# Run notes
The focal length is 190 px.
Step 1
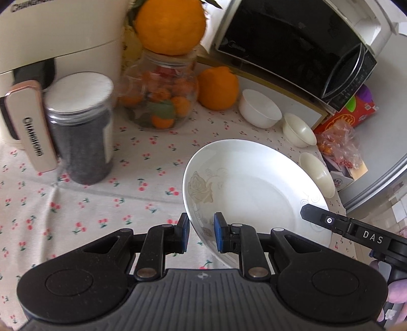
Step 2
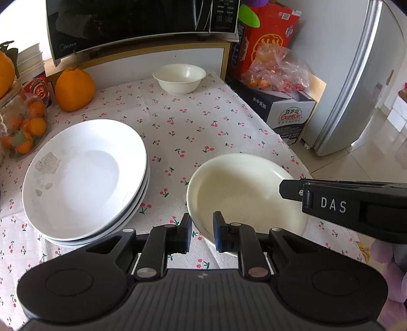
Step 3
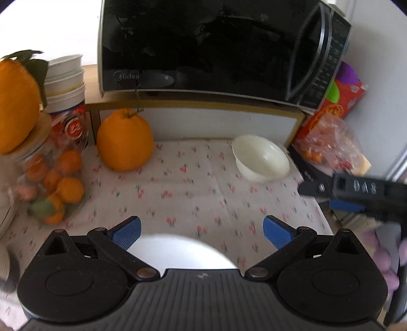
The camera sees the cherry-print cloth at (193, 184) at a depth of twelve inches.
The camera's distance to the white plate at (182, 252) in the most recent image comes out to seven inches.
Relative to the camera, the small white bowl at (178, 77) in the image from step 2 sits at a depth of sixteen inches.
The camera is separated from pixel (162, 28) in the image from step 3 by eight inches.
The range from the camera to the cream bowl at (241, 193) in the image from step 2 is eight inches.
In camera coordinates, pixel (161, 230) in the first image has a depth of four inches.
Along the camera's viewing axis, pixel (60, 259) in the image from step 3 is two inches out.
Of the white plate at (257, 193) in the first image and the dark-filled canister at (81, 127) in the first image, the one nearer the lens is the dark-filled canister.
